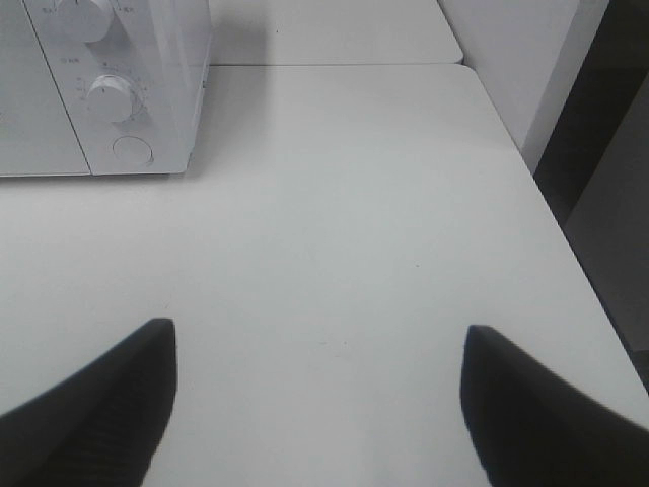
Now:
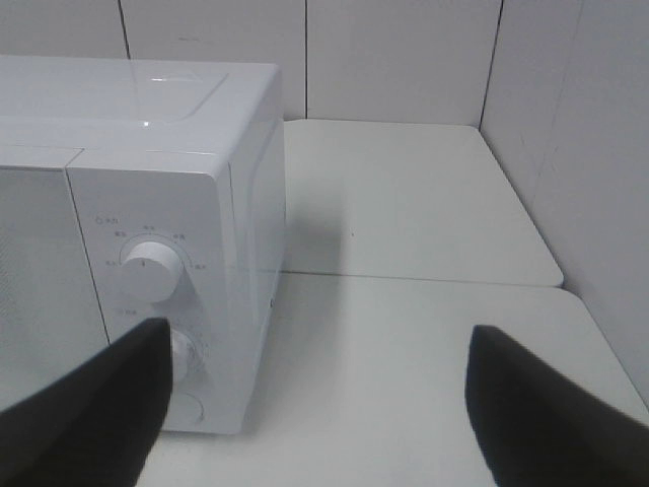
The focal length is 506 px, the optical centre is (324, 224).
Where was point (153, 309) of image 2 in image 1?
[92, 54]
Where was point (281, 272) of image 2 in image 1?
[210, 64]
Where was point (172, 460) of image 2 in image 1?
[133, 197]
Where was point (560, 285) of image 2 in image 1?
[460, 61]
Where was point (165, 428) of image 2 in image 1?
[121, 172]
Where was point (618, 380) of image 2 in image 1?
[494, 126]
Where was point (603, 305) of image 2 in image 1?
[490, 70]
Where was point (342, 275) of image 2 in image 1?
[268, 65]
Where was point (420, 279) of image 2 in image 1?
[339, 64]
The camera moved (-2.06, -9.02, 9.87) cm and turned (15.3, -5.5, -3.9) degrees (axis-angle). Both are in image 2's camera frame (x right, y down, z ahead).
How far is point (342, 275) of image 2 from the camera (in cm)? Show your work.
Same point in image 1: (268, 65)
Lens distortion: small
With the camera's turn undone = (268, 65) rotated by (-15.3, 5.5, 3.9) degrees = (324, 204)
Parallax in y = 204 - 275 = -71 px
Pixels from centre = 204 - 224 = -20 px
Depth = (focal length * move down - pixels from centre * move ahead) / parallax = (506 * (-9.02) - (-20) * 9.87) / (-71) = (-4564.12 - (-197.4)) / (-71) = -4366.72 / (-71) = 61.5 cm
